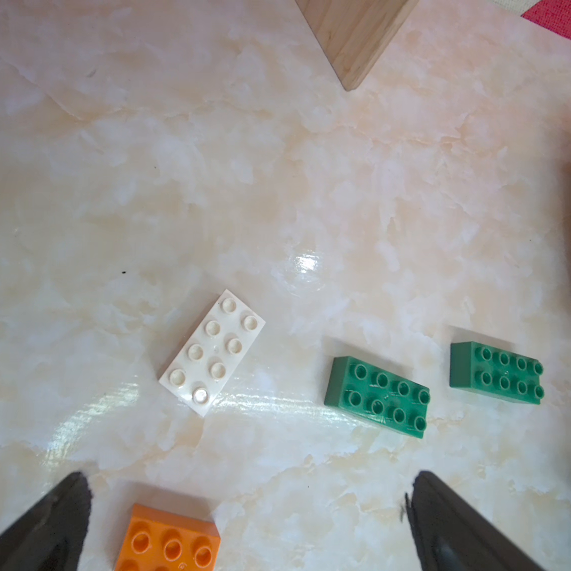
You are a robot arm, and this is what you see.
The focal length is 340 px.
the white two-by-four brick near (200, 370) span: 6.3 cm
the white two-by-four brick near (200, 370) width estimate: 3.1 cm
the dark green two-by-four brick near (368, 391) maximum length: 6.8 cm
